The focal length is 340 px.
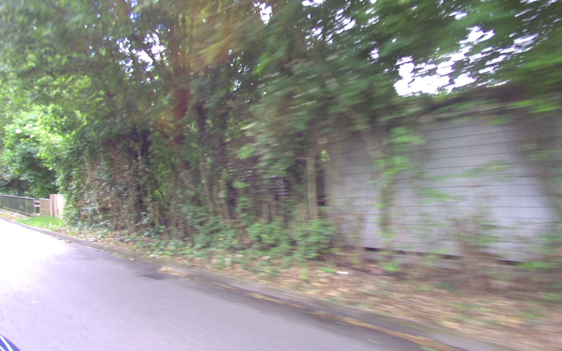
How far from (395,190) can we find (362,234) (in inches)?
53.6

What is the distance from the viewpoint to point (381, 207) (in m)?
5.33

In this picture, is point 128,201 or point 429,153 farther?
point 128,201

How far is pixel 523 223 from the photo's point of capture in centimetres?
410

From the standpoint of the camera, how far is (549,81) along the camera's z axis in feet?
10.6

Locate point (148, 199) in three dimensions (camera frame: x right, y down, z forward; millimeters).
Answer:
(-3875, 682, 9963)

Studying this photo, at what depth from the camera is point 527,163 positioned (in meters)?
4.02

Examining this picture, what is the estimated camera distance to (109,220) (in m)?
10.8

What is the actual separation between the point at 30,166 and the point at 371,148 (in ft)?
58.0

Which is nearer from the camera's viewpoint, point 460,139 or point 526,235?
point 526,235

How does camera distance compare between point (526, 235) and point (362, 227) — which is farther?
point (362, 227)

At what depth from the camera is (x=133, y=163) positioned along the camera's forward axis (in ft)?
31.1

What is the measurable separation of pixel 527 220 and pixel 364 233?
2056mm

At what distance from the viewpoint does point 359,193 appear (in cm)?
498

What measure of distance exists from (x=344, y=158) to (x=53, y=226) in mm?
13545

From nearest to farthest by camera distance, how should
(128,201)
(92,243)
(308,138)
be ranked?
1. (308,138)
2. (92,243)
3. (128,201)

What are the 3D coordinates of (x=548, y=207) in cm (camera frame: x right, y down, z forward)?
(315, 36, 397)

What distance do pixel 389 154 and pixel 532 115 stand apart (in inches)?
63.7

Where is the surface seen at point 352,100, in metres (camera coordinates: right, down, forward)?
(0.87, -0.88, 4.15)

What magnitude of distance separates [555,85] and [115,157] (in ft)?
32.6

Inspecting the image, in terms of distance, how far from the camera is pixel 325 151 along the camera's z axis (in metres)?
5.07

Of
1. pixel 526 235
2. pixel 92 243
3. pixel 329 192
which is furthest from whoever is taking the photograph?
pixel 92 243

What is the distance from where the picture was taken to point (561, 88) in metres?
3.26
